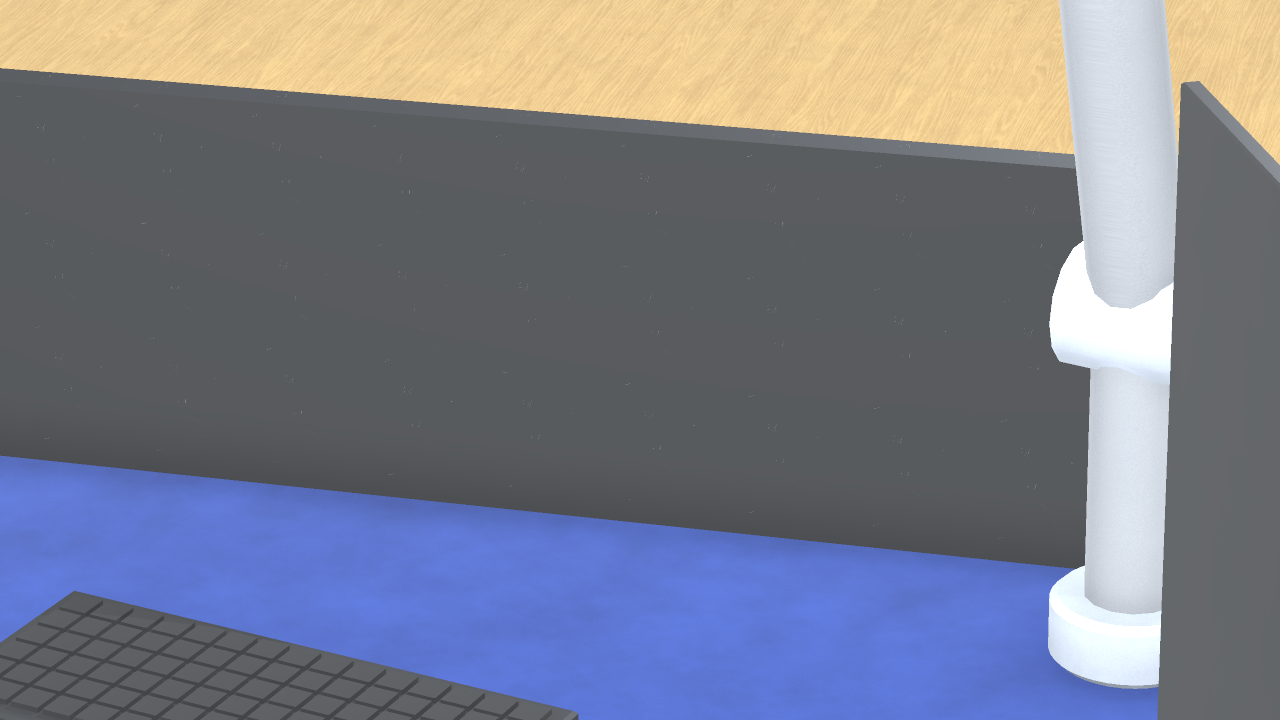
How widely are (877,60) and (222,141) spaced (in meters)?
2.98

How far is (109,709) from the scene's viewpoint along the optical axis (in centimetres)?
205.0

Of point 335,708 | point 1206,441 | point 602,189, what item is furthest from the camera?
point 602,189

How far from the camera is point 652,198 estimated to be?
2.19 metres

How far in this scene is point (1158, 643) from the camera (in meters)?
2.07

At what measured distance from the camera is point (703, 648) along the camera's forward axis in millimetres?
2135

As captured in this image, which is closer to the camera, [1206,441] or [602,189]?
[1206,441]

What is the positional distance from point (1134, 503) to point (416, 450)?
43.3 cm

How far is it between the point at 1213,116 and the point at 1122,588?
21.15 inches

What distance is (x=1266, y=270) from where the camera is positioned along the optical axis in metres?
1.54

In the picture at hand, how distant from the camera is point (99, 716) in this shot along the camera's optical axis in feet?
6.71

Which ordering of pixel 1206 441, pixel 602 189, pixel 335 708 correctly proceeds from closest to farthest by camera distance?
pixel 1206 441 < pixel 335 708 < pixel 602 189

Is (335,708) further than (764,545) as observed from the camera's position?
No

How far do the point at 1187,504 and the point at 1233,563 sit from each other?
2.23 inches

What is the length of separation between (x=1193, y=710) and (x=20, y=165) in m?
0.86

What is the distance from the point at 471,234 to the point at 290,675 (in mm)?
282

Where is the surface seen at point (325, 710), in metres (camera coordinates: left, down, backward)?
(0.154, 0.172, -2.046)

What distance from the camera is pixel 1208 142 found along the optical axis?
5.231ft

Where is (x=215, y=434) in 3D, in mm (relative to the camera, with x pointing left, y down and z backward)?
(236, 41, -2322)

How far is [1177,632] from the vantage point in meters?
1.69

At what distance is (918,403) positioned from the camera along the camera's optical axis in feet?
7.21

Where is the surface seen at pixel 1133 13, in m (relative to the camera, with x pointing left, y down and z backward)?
(-0.227, -0.159, -1.921)
